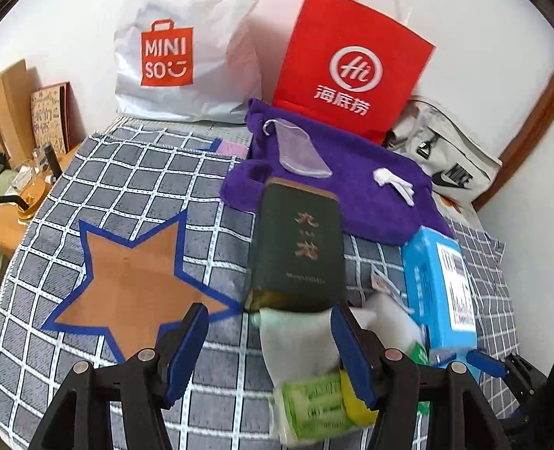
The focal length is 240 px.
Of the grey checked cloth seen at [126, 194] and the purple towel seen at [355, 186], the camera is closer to the grey checked cloth.
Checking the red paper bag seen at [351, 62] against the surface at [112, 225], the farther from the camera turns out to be the red paper bag seen at [351, 62].
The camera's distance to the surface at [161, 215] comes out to 24.3 cm.
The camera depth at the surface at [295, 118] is 38.9 cm.
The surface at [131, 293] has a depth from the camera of 18.3 cm.
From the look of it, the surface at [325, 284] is 17.6 cm from the camera.
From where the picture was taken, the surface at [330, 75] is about 33.5 cm away.
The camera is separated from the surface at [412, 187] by 39.9 cm.
